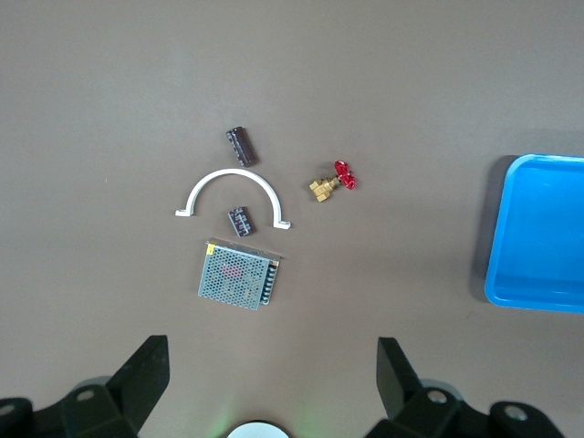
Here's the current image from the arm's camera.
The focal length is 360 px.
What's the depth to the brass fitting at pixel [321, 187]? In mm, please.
Approximately 593 mm.
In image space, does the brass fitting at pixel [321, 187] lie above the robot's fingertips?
Yes.
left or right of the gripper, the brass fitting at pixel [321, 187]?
Right.
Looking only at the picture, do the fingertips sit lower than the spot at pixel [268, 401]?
No.
